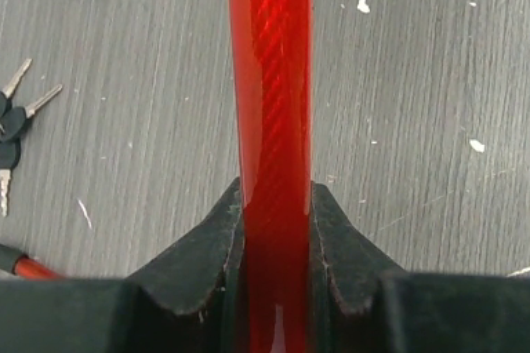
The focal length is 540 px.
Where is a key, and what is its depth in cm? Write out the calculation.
Location: (17, 119)
Endpoints: (0, 139), (51, 88)
Size in the image = √((51 − 0)² + (139 − 88)²) = 72 px
Actual size ≈ 5.5 cm
Distance = focal length × actual size ÷ size in the image = 540 × 5.5 ÷ 72 = 41.2 cm
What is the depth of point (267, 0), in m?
0.080
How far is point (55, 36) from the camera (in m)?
0.416
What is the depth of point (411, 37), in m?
0.313
